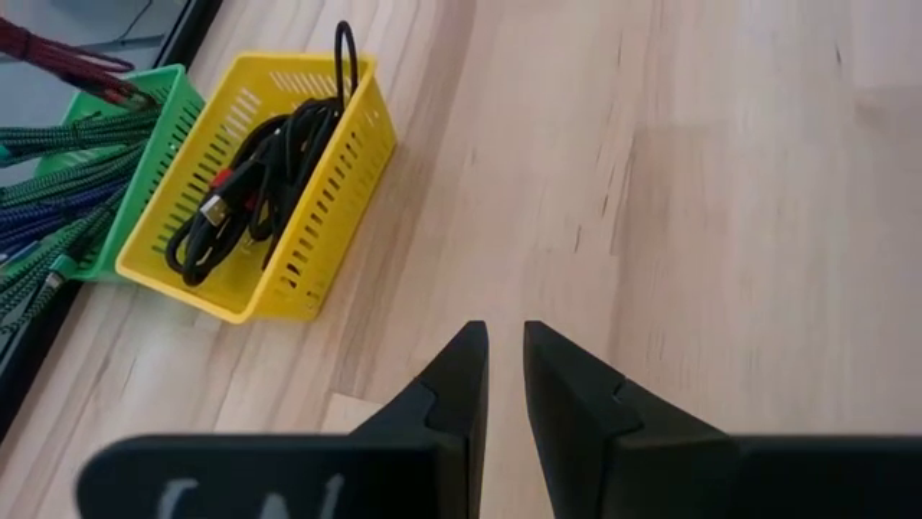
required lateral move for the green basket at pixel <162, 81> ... left
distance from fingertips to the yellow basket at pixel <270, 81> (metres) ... 0.266
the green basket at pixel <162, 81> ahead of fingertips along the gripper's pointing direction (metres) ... 0.245
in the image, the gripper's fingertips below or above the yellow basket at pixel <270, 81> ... below
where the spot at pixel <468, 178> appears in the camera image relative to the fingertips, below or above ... above
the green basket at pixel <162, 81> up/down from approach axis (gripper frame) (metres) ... 0.065 up
